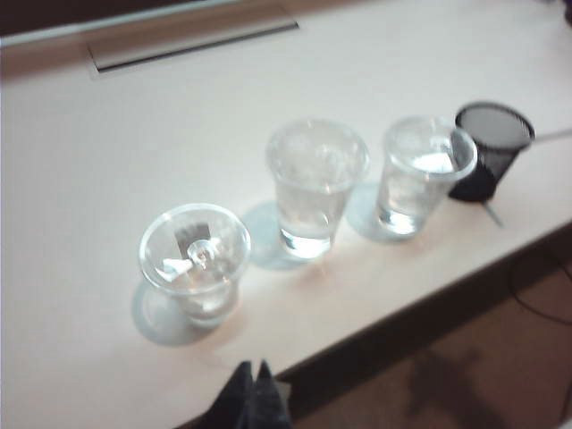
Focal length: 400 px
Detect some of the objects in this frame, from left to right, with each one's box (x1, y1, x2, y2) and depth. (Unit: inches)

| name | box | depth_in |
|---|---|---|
| clear plastic cup | [139, 204, 251, 327] | 14.4 |
| clear plastic cup | [266, 119, 369, 258] | 14.5 |
| clear plastic cup | [376, 117, 477, 236] | 16.5 |
| black mesh cup | [450, 102, 534, 201] | 19.9 |

